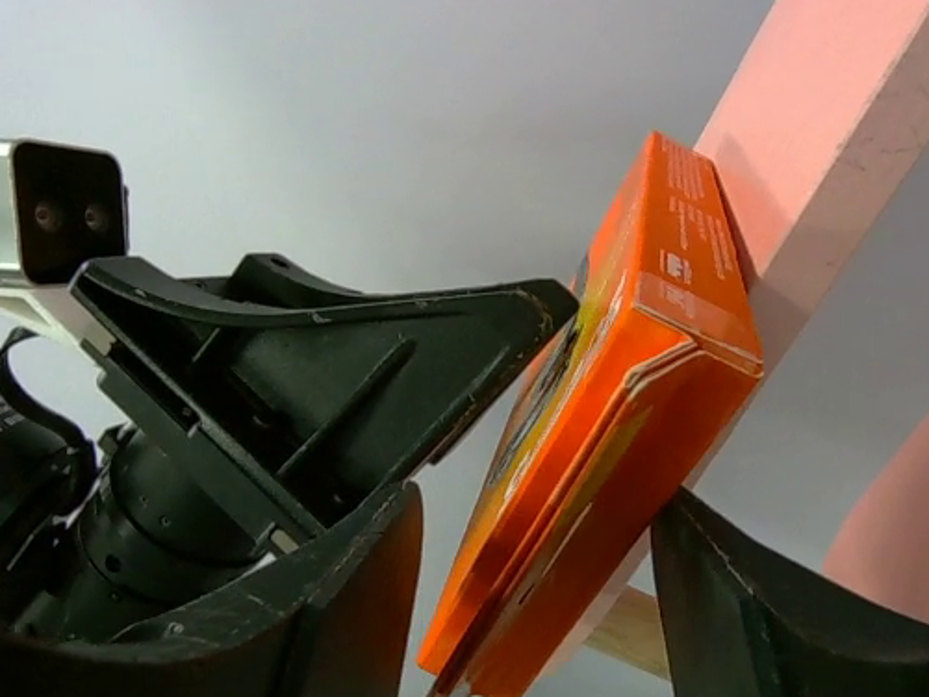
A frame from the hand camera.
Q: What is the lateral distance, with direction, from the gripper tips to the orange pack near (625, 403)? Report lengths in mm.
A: Right by 17 millimetres.
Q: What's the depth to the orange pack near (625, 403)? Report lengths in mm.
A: About 118 millimetres.
